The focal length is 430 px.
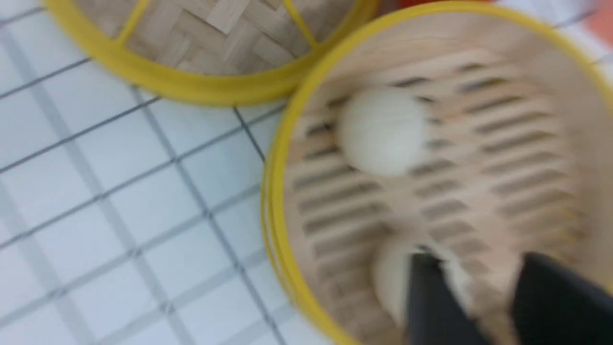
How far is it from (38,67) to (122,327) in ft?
0.567

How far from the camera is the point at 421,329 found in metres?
0.090

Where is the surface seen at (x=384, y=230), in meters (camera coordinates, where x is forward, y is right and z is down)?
(0.271, 0.048, 0.033)

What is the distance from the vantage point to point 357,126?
9.65 inches

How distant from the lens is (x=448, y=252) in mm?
268

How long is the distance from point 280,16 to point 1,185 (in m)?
0.202

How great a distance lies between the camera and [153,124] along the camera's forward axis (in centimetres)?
28.5

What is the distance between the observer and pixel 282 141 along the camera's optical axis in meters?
0.224

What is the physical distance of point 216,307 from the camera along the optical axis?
0.283 metres

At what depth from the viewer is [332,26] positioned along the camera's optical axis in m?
0.290

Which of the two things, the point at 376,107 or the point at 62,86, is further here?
the point at 62,86

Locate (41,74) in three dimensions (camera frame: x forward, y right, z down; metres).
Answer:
(0.275, -0.169, -0.066)

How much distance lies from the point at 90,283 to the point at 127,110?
0.365 ft

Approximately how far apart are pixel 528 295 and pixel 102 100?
10.53 inches

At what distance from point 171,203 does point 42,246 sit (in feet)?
0.260

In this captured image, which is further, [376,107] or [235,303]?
[235,303]

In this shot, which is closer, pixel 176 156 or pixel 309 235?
pixel 309 235

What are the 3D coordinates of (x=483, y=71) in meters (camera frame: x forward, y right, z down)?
(0.277, 0.112, -0.068)

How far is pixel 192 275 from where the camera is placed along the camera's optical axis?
0.282 m

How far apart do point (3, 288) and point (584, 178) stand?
366 millimetres

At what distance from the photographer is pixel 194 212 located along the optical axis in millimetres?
285
